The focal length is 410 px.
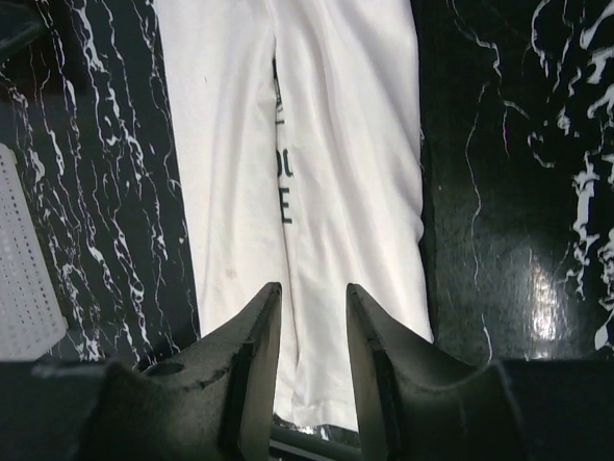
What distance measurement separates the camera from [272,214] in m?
0.348

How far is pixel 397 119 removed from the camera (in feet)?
0.883

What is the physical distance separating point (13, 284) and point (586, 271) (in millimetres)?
621

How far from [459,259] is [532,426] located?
26.6cm

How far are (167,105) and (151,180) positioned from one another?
8.0 cm

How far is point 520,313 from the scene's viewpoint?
26.8 cm

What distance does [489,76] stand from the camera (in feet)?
0.804

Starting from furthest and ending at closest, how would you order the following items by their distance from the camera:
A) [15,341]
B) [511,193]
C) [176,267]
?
[15,341] → [176,267] → [511,193]

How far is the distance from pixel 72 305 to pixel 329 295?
1.382 ft

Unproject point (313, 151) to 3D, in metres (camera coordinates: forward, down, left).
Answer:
(0.306, -0.059, -0.005)

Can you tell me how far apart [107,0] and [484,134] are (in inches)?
14.42

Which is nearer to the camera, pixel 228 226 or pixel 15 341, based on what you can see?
pixel 228 226

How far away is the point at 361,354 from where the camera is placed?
3.97 inches

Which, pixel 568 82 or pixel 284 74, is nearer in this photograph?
pixel 568 82

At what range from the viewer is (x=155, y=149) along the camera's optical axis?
408mm

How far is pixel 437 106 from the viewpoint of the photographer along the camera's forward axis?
0.264m

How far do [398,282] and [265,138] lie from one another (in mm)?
154

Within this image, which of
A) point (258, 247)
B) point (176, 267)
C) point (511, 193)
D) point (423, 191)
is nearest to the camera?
point (511, 193)

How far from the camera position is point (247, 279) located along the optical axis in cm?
37.9

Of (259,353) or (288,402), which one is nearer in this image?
(259,353)

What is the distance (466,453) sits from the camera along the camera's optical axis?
41mm

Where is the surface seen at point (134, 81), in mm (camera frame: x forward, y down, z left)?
(400, -144, 167)

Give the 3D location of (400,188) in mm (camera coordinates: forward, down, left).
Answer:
(279, -28, -64)
